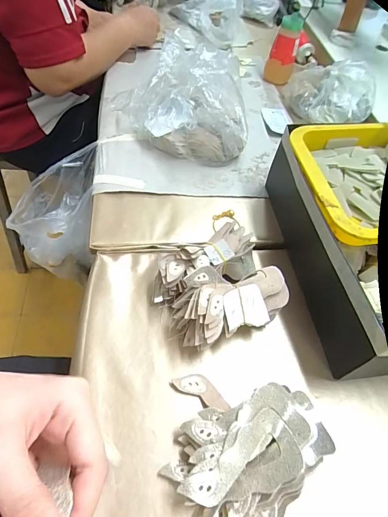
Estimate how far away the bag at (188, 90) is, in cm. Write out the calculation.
Opposite edges: (112, 102), (244, 102)
Real size ≈ 23.9 cm
Size in the image = 244 - 112 = 132 px
Focal length ≈ 330 px
Depth = focal length * real size / size in the image = 330 * 23.9 / 132 = 59.7 cm
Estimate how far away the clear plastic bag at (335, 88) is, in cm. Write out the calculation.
Opposite edges: (281, 91), (376, 91)
Real size ≈ 19.3 cm
Size in the image = 376 - 281 = 95 px
Depth = focal length * real size / size in the image = 330 * 19.3 / 95 = 67.0 cm
